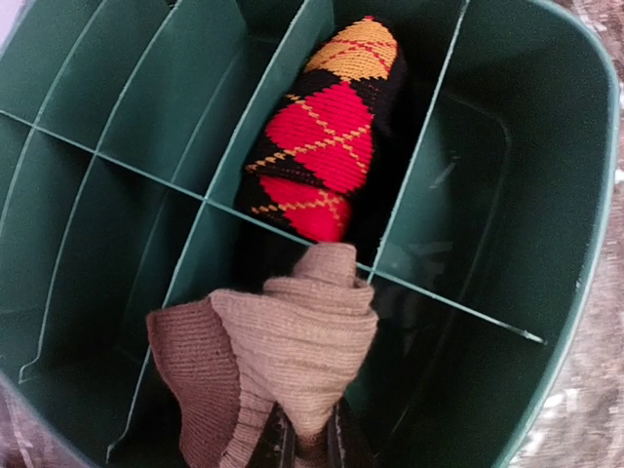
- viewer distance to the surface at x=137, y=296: 18.3 cm.
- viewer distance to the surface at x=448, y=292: 16.0 cm.
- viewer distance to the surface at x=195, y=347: 9.8 cm.
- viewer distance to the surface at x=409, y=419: 15.4 cm.
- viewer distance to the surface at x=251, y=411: 8.5 cm.
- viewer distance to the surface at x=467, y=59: 14.3 cm.
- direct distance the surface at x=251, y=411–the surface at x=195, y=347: 2.7 cm.
